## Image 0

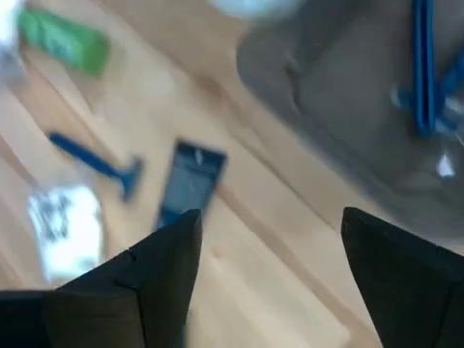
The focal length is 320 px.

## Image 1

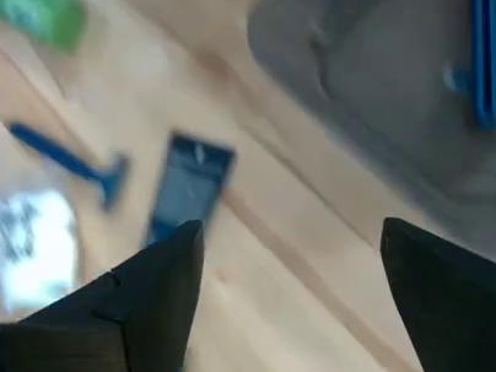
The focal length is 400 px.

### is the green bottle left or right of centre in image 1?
left

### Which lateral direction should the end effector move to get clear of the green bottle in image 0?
right

